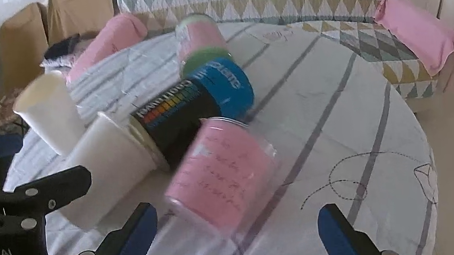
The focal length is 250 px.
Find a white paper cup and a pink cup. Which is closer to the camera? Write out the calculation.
White paper cup: pixel (44, 104), depth ~ 19.5 cm
Pink cup: pixel (226, 169), depth ~ 15.4 cm
Comparison: 15.4 < 19.5
Answer: pink cup
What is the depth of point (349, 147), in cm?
21.6
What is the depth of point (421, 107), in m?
1.026
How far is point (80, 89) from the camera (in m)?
0.348
